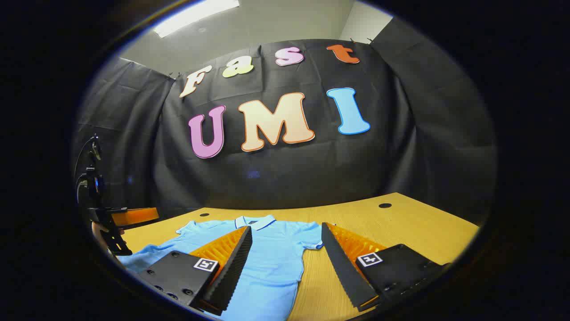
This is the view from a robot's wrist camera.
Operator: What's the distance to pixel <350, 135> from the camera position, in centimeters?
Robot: 61.5 centimeters
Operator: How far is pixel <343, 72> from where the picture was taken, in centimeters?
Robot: 61.5 centimeters
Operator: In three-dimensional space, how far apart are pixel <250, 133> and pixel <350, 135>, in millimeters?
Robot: 480 millimeters
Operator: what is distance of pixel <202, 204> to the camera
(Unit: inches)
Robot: 28.6 inches
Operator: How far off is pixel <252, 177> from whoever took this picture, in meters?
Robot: 0.681 meters
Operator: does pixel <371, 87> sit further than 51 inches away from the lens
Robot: no
